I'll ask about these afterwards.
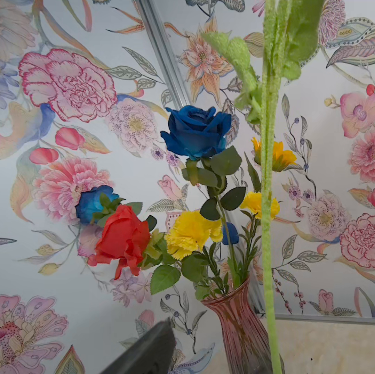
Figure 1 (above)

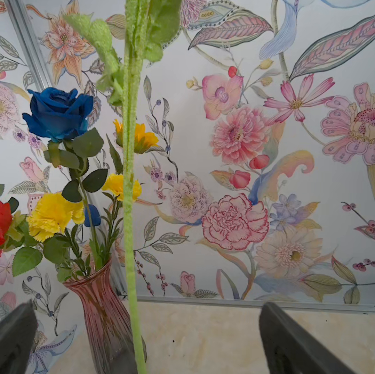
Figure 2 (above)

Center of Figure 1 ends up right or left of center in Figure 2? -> left
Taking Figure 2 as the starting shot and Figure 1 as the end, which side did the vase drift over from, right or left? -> left
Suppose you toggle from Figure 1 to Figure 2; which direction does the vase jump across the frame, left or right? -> left
